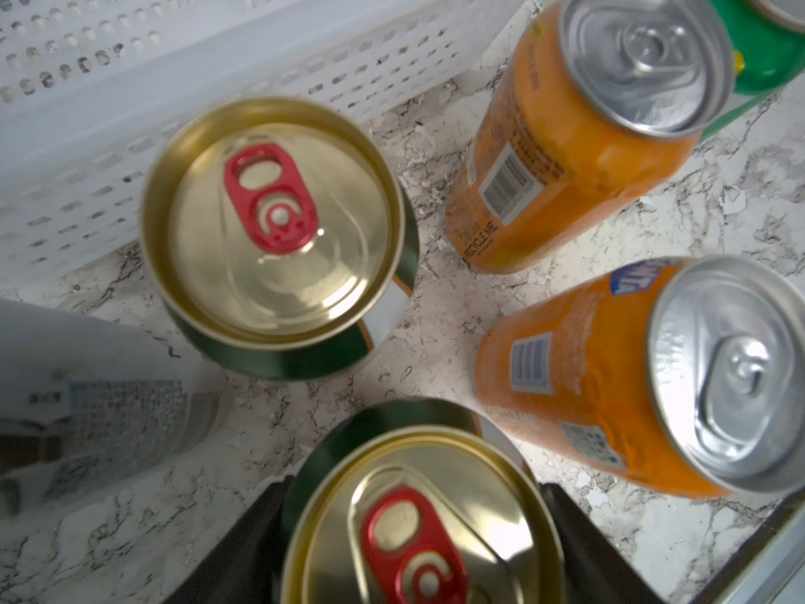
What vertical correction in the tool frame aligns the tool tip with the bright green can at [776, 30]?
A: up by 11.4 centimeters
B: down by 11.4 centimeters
A
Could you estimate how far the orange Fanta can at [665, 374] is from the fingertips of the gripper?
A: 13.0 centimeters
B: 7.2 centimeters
B
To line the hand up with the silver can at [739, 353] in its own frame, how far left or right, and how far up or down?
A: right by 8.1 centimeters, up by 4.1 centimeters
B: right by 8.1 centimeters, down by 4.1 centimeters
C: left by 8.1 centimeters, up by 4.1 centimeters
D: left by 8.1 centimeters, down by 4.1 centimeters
A
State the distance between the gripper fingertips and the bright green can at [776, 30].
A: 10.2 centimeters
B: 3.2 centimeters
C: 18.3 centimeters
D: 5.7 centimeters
C
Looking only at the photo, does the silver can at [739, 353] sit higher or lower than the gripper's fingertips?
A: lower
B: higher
B
